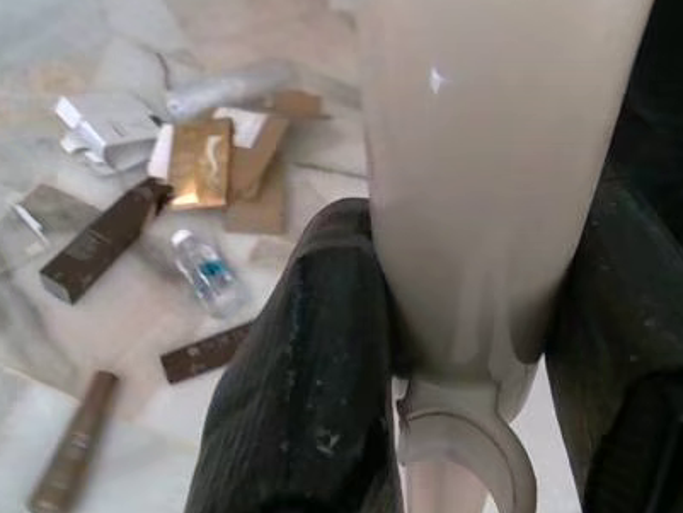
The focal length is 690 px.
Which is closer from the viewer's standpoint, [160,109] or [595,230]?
[595,230]

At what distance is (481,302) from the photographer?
0.228ft

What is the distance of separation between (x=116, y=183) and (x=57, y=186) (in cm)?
8.1

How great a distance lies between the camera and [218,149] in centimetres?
100.0

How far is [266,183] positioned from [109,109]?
25.7 cm

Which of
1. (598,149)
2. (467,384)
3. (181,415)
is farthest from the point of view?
(181,415)

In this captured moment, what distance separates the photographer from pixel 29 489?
783 millimetres

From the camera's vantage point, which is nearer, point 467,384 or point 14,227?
point 467,384

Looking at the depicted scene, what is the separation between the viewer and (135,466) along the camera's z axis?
2.649 feet

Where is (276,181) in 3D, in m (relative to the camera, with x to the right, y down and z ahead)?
(-0.095, -0.111, 1.026)

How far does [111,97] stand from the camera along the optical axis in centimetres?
105.2

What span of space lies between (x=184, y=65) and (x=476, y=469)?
3.955 feet

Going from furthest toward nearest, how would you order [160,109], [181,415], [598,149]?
[160,109] → [181,415] → [598,149]

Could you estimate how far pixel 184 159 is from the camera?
1004mm

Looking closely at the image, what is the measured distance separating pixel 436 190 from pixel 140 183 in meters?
0.98

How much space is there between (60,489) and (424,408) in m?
0.79

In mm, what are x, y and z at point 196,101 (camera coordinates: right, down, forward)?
(-229, -246, 1106)

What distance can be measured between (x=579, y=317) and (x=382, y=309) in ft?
0.07

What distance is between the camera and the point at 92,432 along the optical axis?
812 millimetres

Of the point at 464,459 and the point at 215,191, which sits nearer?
the point at 464,459

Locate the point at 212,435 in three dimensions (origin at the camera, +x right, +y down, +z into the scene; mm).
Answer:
(-12, 17, 67)

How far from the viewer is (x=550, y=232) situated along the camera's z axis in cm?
6.3

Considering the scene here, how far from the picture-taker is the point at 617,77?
59 millimetres
